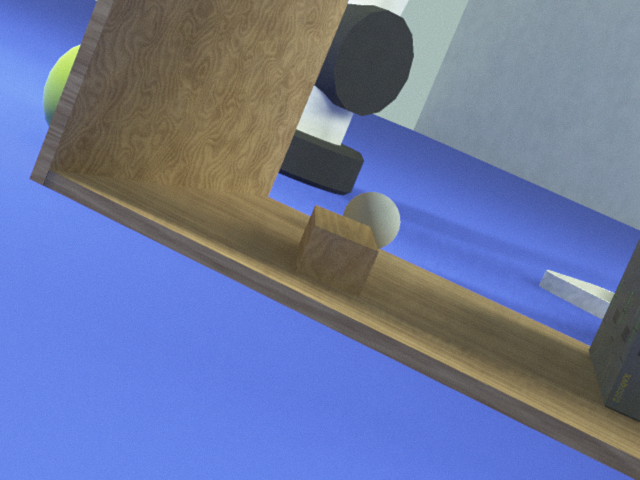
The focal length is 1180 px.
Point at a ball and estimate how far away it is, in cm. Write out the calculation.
Location: (375, 216)
Opposite edges: (355, 197), (396, 235)
Apparent span = sqrt((396 - 355)^2 + (235 - 197)^2) = 56 px
True span ≈ 2.8 cm
Distance = focal length * true span / apparent span = 1180 * 2.8 / 56 = 59.0 cm
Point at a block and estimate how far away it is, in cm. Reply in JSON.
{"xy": [336, 251], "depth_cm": 45.9}
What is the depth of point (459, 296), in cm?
58.2
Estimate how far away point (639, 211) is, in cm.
469.1
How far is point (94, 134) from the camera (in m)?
0.475
